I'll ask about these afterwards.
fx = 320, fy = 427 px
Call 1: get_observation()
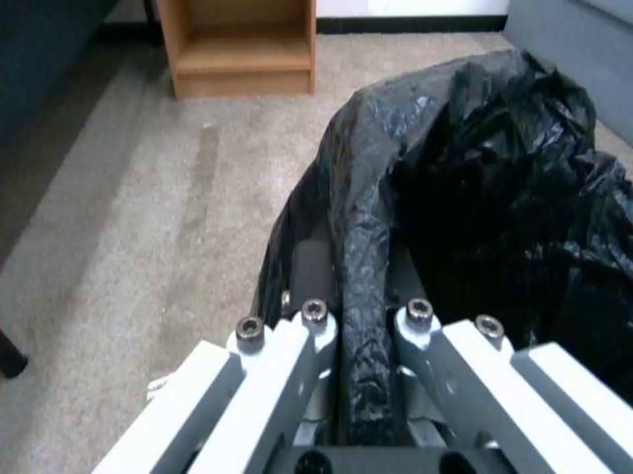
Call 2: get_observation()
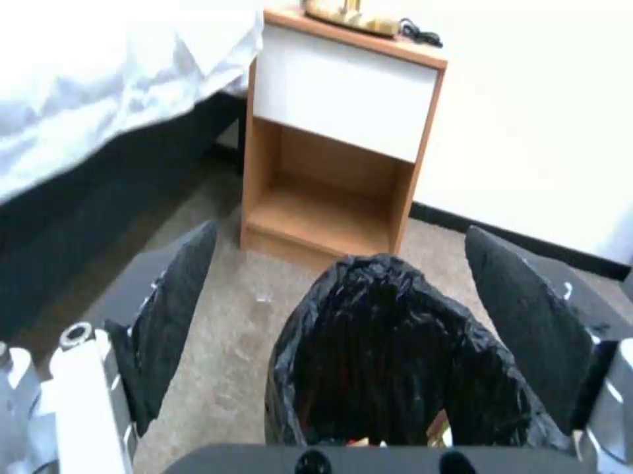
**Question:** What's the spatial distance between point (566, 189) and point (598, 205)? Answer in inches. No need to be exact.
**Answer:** roughly 4 inches

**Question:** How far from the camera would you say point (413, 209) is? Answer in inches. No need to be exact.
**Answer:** Close to 44 inches.

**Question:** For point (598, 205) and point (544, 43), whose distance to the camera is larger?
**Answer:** Point (598, 205) is further.

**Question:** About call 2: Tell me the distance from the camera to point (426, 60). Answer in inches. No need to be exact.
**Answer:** About 23 inches from the camera.

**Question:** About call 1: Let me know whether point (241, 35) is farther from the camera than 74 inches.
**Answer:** No.

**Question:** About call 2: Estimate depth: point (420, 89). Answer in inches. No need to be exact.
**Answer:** It's about 24 inches away.

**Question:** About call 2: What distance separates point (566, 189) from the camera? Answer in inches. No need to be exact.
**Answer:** I'd say 40 inches.

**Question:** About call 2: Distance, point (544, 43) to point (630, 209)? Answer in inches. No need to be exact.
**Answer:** That's roughly 20 inches.

